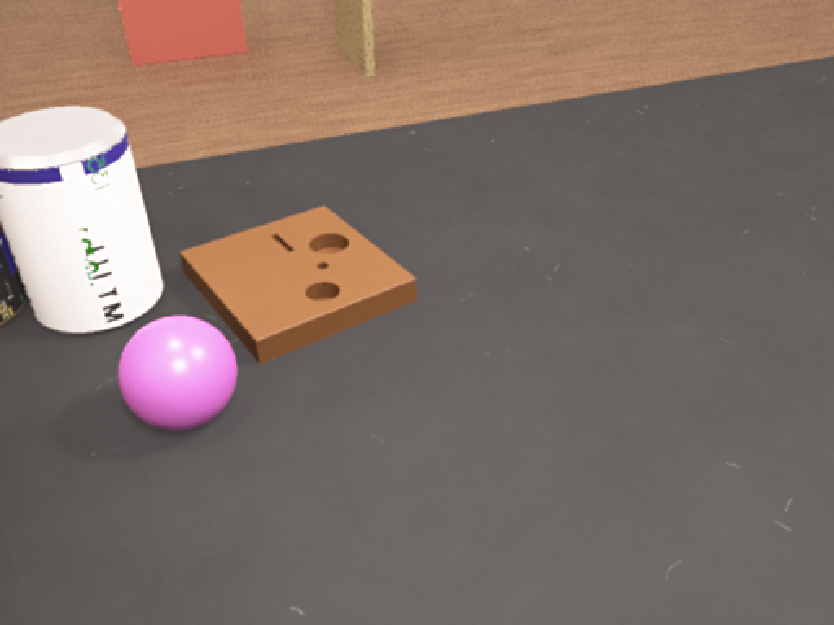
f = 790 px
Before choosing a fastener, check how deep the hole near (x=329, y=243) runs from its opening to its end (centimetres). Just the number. 1.1
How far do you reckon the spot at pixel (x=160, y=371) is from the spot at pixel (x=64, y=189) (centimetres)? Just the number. 11.6
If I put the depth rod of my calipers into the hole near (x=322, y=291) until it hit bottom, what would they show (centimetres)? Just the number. 1.2
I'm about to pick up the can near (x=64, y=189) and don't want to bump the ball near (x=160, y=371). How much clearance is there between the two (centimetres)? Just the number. 6.2
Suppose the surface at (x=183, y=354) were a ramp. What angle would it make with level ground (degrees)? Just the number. 35
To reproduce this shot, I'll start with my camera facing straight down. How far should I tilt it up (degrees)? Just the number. 54
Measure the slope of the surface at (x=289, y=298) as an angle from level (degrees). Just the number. 0
